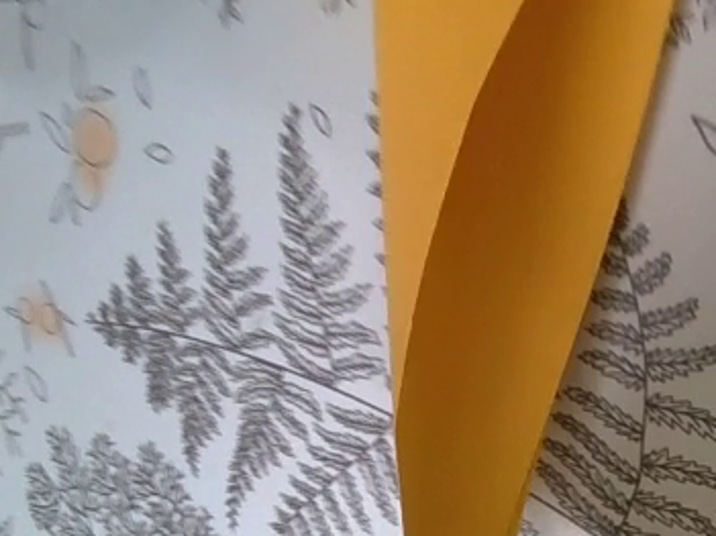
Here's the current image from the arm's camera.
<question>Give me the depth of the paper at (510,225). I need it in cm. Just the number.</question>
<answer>10.0</answer>
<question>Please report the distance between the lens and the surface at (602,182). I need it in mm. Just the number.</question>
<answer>95</answer>
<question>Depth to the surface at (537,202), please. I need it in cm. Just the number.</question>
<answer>9.8</answer>
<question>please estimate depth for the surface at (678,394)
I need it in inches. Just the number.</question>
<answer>3.7</answer>
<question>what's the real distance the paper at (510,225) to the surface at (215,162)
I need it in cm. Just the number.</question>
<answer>6.1</answer>
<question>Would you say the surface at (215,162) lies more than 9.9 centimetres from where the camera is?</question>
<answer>yes</answer>
